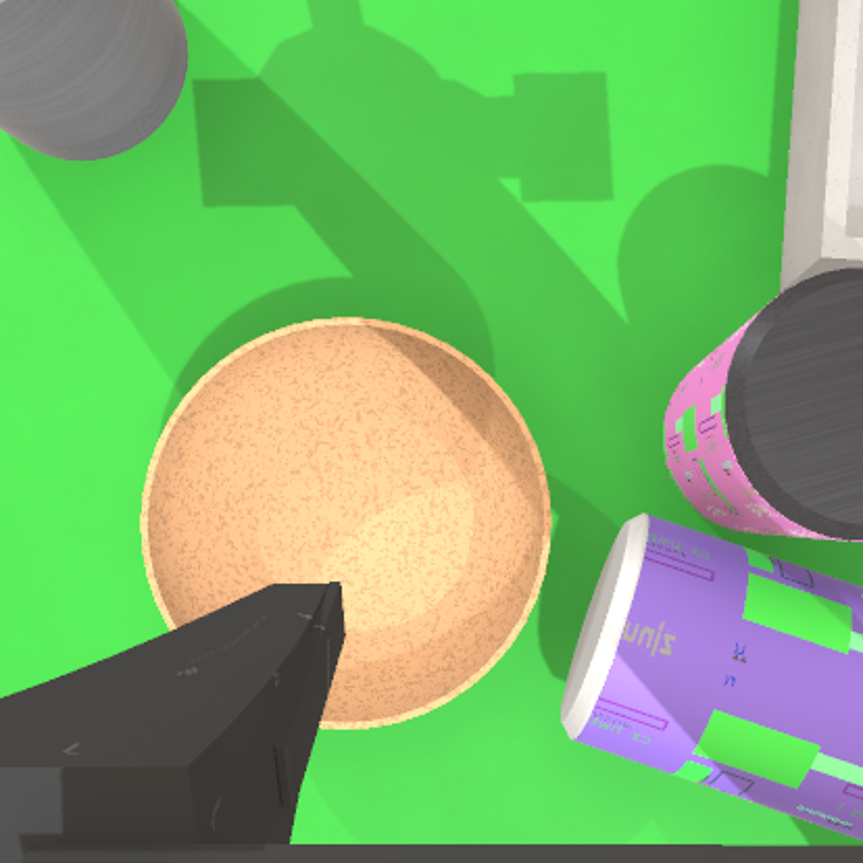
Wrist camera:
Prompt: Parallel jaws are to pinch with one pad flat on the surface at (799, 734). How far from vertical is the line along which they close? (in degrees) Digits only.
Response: 14

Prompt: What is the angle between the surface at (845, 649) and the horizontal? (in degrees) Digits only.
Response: 29

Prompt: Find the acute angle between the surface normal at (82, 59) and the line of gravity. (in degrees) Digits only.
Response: 89

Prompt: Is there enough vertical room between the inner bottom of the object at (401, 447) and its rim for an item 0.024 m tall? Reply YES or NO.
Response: YES.

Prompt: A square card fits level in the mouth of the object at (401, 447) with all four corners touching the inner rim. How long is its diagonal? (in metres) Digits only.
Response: 0.124

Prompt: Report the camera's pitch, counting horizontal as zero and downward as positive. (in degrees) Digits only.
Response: 83

